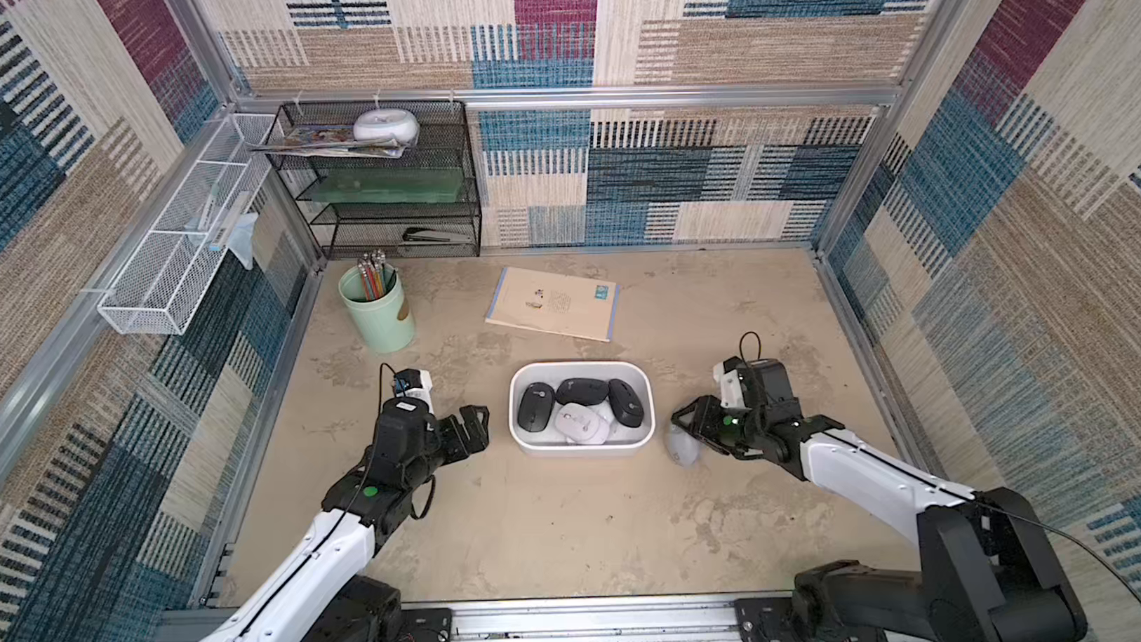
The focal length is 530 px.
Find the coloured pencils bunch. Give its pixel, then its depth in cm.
(376, 277), 97.5 cm
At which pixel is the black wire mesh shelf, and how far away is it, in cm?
(419, 203), 95.0 cm
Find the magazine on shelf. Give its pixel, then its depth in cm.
(328, 140), 93.4 cm
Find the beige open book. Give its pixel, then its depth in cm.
(525, 299), 112.9 cm
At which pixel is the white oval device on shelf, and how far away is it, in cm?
(401, 125), 89.4 cm
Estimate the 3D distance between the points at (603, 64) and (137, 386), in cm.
87.2
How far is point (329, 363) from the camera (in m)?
1.047
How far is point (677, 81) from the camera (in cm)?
95.9
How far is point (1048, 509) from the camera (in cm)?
71.5
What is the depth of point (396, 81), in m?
0.943
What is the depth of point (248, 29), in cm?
86.5
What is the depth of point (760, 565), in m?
0.812
